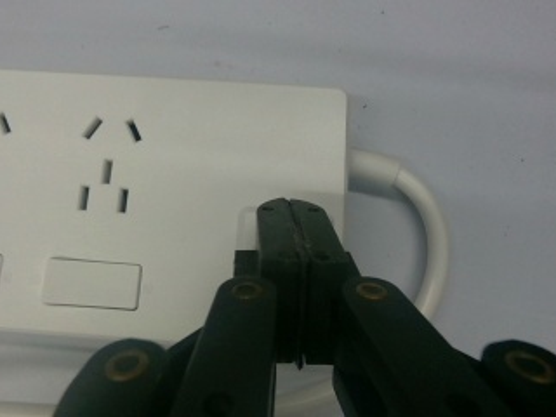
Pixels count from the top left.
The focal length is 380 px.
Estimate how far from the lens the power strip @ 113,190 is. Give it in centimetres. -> Maybe 11.5 cm.
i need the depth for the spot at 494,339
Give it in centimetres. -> That's 13.8 cm.
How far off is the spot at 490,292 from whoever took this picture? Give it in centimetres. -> I'd say 14.0 cm.
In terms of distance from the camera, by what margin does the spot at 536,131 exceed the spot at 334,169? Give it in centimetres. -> It's 3.1 cm farther away.
